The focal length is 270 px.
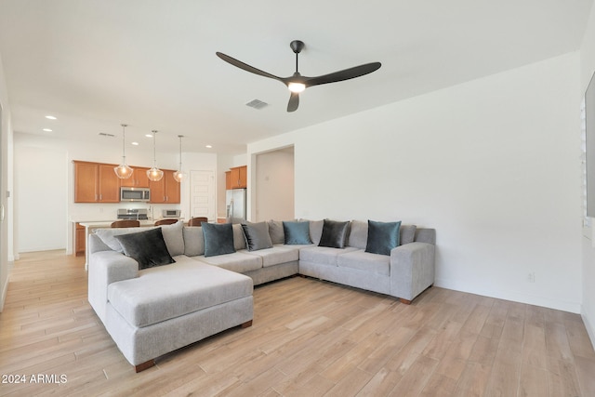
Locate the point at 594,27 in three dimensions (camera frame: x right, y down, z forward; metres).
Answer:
(2.37, -1.36, 2.12)

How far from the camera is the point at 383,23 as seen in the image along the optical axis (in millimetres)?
2334

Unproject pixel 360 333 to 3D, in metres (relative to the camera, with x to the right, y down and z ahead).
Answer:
(0.56, 1.21, 2.40)

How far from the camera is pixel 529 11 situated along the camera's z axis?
86.7 inches

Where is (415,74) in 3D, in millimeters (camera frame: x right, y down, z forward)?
(1435, -1509, 3250)

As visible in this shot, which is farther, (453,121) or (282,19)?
(453,121)

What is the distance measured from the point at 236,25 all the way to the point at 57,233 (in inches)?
293

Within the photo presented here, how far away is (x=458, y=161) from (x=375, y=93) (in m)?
1.47

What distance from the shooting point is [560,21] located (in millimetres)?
2332

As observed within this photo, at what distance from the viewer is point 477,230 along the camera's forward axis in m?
3.39

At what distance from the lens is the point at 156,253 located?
9.66ft

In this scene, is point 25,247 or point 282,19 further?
point 25,247

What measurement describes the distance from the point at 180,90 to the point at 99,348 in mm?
3054

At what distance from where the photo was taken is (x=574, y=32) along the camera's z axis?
2473 millimetres

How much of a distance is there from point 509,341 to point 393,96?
320 centimetres

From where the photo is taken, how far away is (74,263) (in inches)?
201

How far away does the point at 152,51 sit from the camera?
2717mm

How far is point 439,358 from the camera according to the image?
6.59 feet

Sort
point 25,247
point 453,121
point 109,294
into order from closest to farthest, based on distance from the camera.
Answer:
point 109,294
point 453,121
point 25,247

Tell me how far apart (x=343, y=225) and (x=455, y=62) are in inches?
101

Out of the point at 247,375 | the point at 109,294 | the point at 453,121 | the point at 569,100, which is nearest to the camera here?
the point at 247,375

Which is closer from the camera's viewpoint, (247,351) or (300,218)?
(247,351)

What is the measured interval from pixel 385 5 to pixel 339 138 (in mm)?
2842
